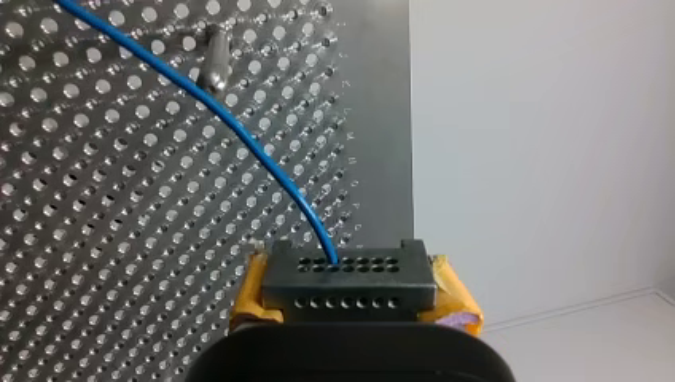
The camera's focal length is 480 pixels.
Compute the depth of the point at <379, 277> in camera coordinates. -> ~4.5 inches
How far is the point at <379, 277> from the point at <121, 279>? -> ~12.8 inches
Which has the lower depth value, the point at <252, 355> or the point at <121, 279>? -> The point at <252, 355>
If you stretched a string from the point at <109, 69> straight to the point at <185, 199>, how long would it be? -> ~4.1 inches
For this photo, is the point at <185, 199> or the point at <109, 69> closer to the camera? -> The point at <109, 69>
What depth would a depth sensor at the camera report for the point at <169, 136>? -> ~13.4 inches
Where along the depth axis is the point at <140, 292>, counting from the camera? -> ~15.4 inches
